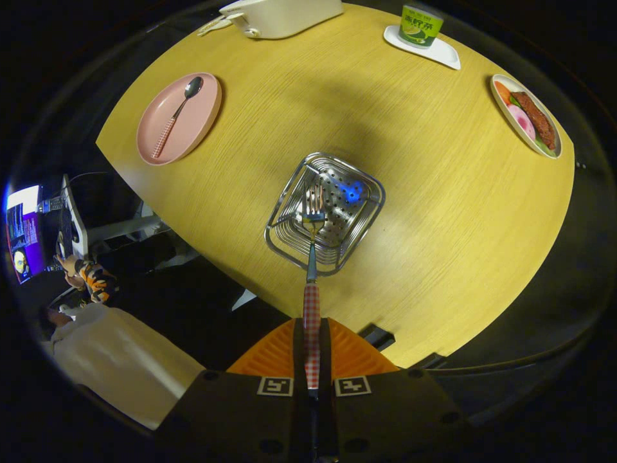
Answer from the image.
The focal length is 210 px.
Calculate the distance from the surface at (x=232, y=104) to the round wooden counter seen at (x=444, y=213). Give it in cm.
~35.8 cm
Does the surface at (x=328, y=250) sit beyond the 50 cm mark from the camera?
no
The surface at (x=332, y=228) is how far from the camera? Give it in cm.
~25.8 cm
How much is the distance from the surface at (x=378, y=237) to the surface at (x=448, y=226)? Give it in cm.
~10.0 cm
What's the length of the vector from the surface at (x=383, y=210) to the surface at (x=328, y=250)? Give it in cm.
~8.9 cm
